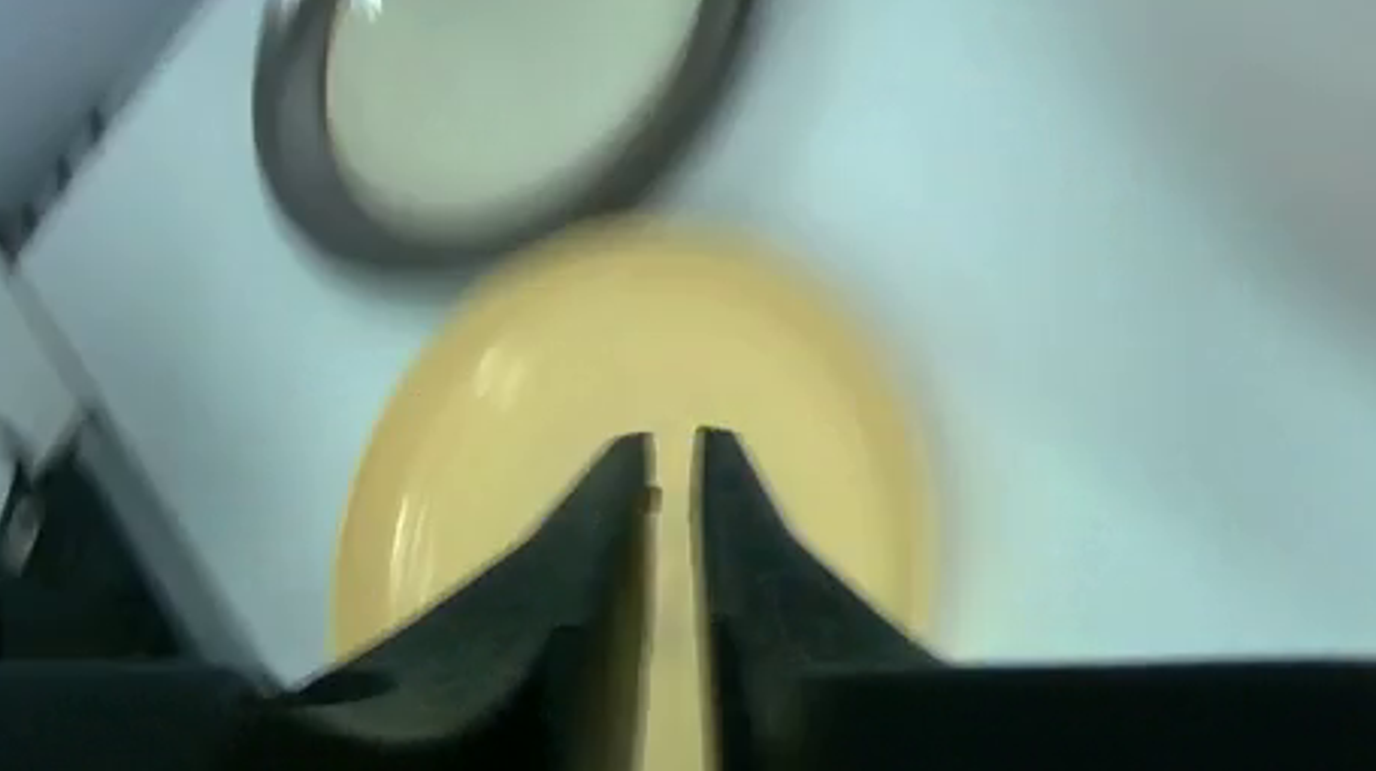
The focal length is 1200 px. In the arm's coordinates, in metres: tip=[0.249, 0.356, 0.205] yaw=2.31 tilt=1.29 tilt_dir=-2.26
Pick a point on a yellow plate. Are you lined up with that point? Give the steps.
Yellow plate: pixel (470, 452)
Spot straight below the gripper: (1031, 623)
Gap right in the picture ≈ -0.171 m
Gap up in the picture ≈ 0.064 m
Picture right, in the arm's axes = (cos(yaw), sin(yaw)) = (cos(2.31), sin(2.31)) = (-0.674, 0.739)
Picture up, in the arm's axes = (-sin(yaw), cos(yaw)) = (-0.739, -0.674)
Move = gap right × picture right + gap up × picture up = -0.171 × (-0.674, 0.739) + 0.064 × (-0.739, -0.674) = (0.068, -0.170) m
Goal = tip + move = (0.249, 0.356) + (0.068, -0.170) = (0.317, 0.186) m
Length of the move = √(0.068² + (-0.170)²) = 0.183 m
Lined up (within 0.02 m)? 0.183 ≥ 0.02, so no
